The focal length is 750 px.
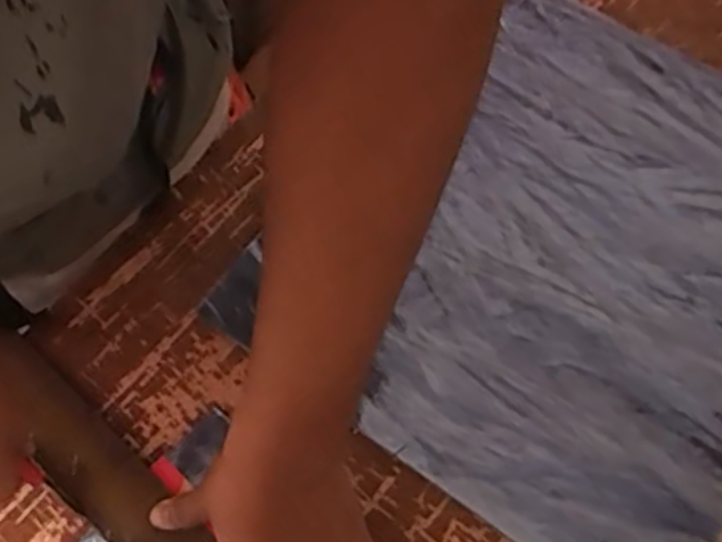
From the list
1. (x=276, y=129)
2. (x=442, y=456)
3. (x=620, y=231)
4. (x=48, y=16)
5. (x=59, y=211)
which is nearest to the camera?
(x=48, y=16)

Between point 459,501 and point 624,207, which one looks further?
point 624,207

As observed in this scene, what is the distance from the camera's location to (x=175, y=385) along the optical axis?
51.4 centimetres

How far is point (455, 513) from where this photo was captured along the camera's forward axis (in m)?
0.495

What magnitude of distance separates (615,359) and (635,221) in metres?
0.110

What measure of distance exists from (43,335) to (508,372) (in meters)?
0.327

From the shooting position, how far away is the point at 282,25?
27.7 cm

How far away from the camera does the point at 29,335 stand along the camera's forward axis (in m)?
0.518

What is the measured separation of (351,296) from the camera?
31.2cm

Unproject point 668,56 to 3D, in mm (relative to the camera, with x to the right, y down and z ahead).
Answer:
(248, -173, 628)

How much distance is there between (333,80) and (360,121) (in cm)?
1.7

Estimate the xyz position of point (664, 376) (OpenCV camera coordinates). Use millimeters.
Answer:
(212, 74, 533)

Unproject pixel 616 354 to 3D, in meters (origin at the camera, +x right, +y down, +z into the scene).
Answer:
(0.180, 0.059, 0.536)

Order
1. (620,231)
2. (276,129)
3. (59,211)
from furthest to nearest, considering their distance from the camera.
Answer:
(620,231)
(59,211)
(276,129)

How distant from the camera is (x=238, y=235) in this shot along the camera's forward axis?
56.2 centimetres

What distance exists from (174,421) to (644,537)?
319mm

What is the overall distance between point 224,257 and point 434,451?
20.6 cm

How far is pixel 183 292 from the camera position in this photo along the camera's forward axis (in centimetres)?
53.9

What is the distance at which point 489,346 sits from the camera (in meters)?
0.532

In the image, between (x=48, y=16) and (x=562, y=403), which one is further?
(x=562, y=403)

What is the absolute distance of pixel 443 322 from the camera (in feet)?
1.774

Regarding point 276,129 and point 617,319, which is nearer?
point 276,129

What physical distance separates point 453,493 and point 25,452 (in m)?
0.274
